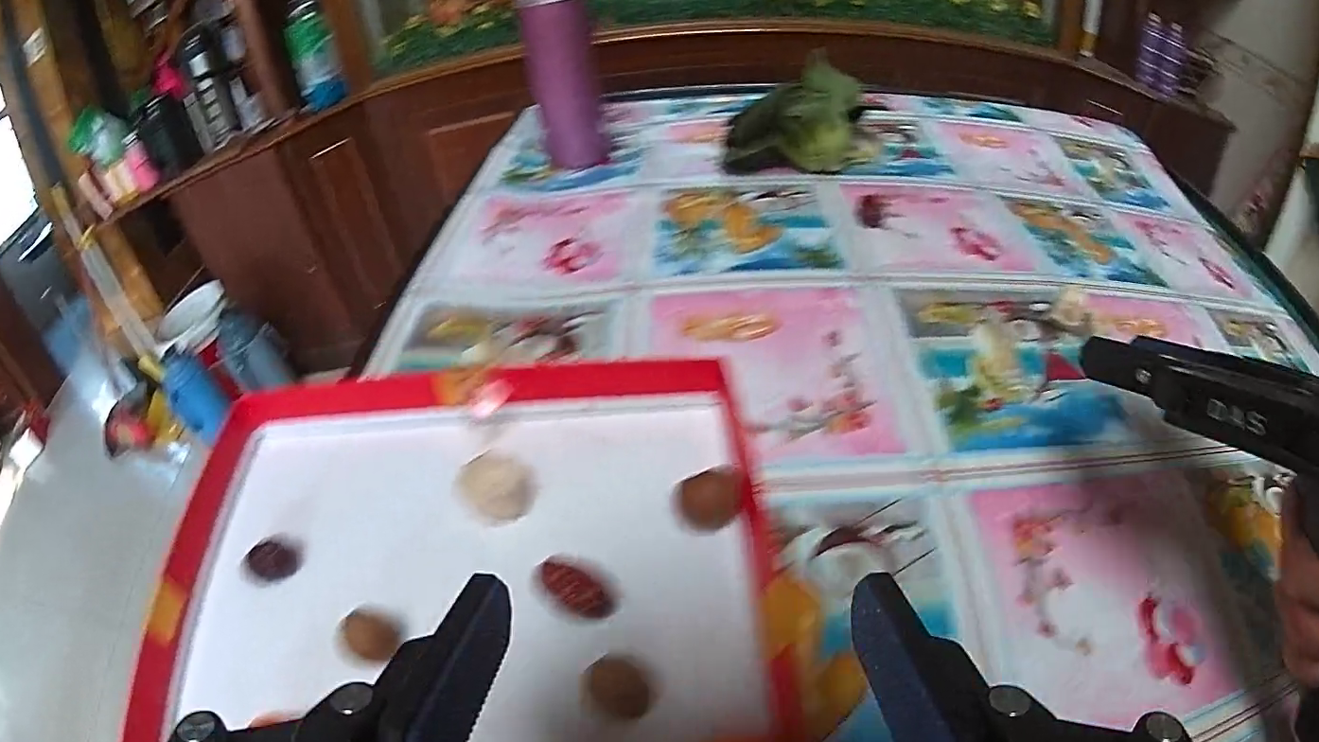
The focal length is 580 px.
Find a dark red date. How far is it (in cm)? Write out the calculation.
Position in the image: (576, 588)
Edge pixels: (538, 567), (614, 610)
Apparent size = √((614 − 538)² + (610 − 567)²) = 87 px
Actual size ≈ 3.2 cm
Distance = focal length × actual size ÷ apparent size = 580 × 3.2 ÷ 87 = 21.3 cm
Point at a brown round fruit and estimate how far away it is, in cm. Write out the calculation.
Position in the image: (711, 498)
Edge pixels: (677, 514), (741, 488)
Apparent size = √((741 − 677)² + (514 − 488)²) = 69 px
Actual size ≈ 2.7 cm
Distance = focal length × actual size ÷ apparent size = 580 × 2.7 ÷ 69 = 22.7 cm
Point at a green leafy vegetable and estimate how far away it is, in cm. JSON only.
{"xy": [803, 124], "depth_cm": 40.6}
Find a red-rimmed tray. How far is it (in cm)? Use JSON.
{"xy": [778, 670], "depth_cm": 17.6}
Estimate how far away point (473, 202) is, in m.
0.431
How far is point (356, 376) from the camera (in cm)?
31.1
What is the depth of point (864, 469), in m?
0.249
